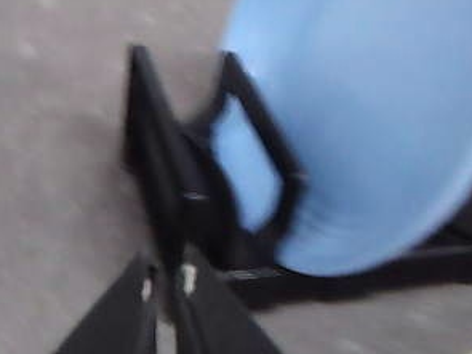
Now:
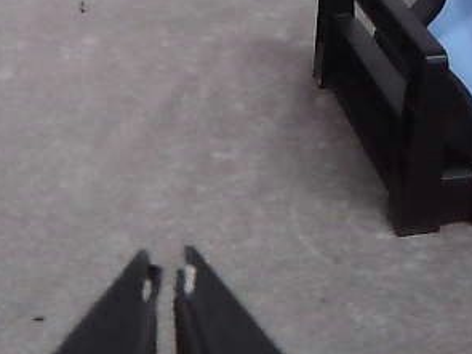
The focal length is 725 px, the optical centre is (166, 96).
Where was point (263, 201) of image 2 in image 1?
[60, 288]
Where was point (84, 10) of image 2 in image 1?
out of view
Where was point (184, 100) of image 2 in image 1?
[2, 178]
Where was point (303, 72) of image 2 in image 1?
[112, 154]
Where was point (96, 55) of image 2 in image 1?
out of view
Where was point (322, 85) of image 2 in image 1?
[127, 169]
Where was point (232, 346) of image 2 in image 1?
on the gripper
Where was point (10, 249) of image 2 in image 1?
out of view
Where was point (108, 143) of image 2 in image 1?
out of view
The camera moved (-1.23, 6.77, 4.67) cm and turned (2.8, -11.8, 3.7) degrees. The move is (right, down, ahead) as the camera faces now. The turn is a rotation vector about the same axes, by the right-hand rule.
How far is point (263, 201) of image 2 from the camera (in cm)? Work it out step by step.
In image 1: (60, 288)
Lens distortion: small
With the camera's turn undone = (60, 288) rotated by (-2.8, 11.8, -3.7) degrees = (223, 327)
Shift in y = 327 - 201 = 126 px
Pixels from centre = 327 - 96 = 231 px
Depth = (focal length · move down - pixels from centre · move ahead) / shift = (725 · 6.77 - 231 · 4.67) / 126 = (4908.25 - 1078.77) / 126 = 3829.48 / 126 = 30.4 cm
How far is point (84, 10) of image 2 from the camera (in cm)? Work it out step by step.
In image 1: out of view, so can't triangulate
Depth by eye ≈ 46.7 cm
